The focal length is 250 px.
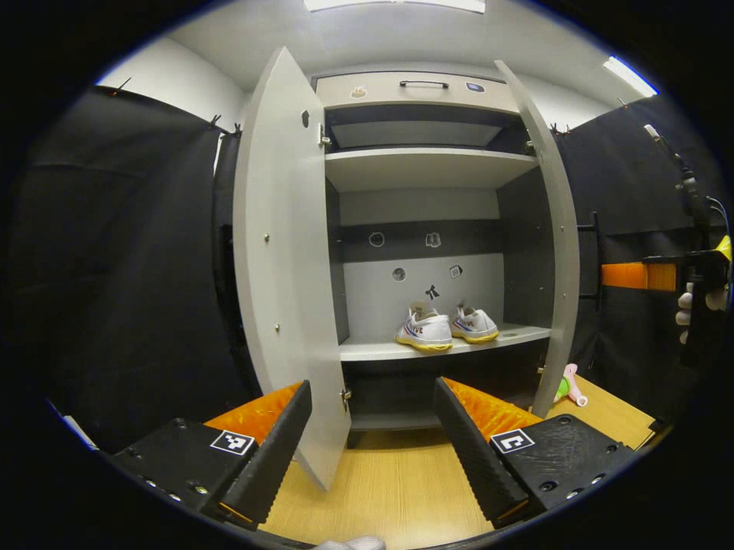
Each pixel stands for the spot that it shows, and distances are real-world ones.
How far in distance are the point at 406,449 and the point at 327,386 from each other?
13.80 inches

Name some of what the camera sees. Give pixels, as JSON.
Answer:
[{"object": "wooden floor", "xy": [388, 489]}, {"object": "grey shoe cabinet", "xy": [419, 92]}]

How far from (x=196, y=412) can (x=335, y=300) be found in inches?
32.88

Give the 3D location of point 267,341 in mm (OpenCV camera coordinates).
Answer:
(-93, 71, 208)

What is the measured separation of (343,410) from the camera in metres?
0.419

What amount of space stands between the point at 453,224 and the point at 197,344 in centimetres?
105.1

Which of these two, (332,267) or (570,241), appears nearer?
(570,241)

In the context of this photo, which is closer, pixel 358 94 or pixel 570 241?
pixel 570 241

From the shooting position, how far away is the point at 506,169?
1.601ft

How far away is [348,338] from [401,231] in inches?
15.58

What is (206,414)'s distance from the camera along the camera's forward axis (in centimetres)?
68.9

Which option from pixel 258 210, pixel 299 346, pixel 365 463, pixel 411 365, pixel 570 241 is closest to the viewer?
pixel 258 210

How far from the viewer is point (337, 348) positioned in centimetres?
45.3

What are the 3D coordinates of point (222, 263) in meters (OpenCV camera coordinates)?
(-0.621, -0.059, 0.916)

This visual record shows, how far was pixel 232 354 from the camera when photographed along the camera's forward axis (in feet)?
2.988

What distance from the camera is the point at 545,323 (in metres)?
0.443

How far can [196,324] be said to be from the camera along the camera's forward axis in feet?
2.535

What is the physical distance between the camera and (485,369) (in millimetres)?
631
